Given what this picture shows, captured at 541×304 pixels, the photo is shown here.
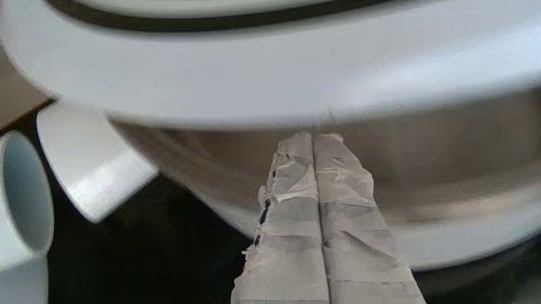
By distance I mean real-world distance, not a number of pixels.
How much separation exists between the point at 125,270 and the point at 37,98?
0.19 m

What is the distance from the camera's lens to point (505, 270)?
239 mm

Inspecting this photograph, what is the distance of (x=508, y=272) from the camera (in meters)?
0.24

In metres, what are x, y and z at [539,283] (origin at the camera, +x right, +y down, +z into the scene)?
(0.150, 0.073, 0.233)

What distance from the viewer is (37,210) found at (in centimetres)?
25.0

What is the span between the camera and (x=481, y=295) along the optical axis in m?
0.24

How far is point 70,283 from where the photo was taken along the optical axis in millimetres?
292

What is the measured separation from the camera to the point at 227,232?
0.28 m

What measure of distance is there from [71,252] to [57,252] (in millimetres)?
11

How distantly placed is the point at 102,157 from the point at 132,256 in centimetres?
8.8

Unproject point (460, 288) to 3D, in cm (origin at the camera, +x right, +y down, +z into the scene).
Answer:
(10.8, 7.8, 24.0)

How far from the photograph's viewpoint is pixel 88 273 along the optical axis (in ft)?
0.96

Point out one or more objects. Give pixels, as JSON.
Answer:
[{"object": "pot", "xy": [479, 222]}, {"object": "lid", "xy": [315, 70]}]

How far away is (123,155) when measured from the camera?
0.24m
